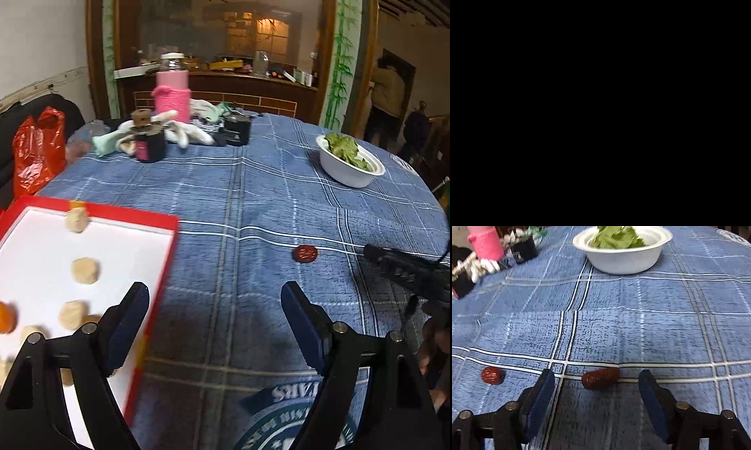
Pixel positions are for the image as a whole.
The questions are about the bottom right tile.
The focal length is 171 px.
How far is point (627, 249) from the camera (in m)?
0.184
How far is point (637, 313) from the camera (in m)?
0.178
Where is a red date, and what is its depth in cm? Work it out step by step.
Pixel: (600, 377)
Opposite edges: (581, 384), (620, 373)
Span in pixels = sqrt((620 - 581)^2 + (384 - 373)^2) = 41 px
Actual span ≈ 3.2 cm
Distance from the camera = focal length * actual span / span in pixels = 171 * 3.2 / 41 = 13.3 cm
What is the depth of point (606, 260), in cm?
21.2
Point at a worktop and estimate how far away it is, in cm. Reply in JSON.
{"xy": [674, 318], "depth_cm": 17.0}
